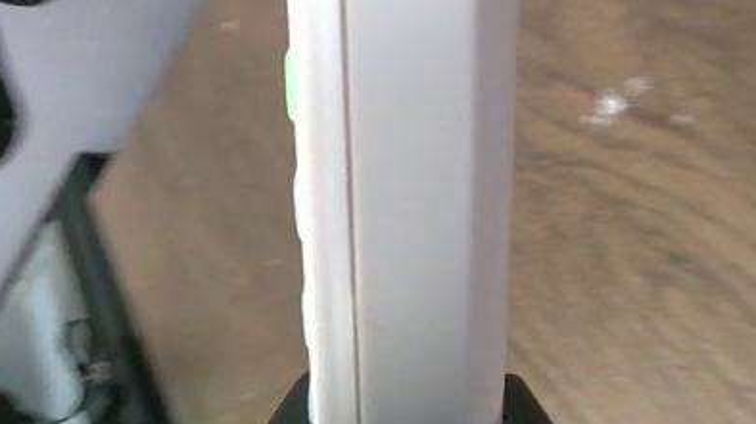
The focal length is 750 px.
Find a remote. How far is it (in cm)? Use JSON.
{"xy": [405, 114], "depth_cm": 5.5}
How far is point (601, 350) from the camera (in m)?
0.297
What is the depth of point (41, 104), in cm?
62.7
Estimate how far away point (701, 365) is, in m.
0.270
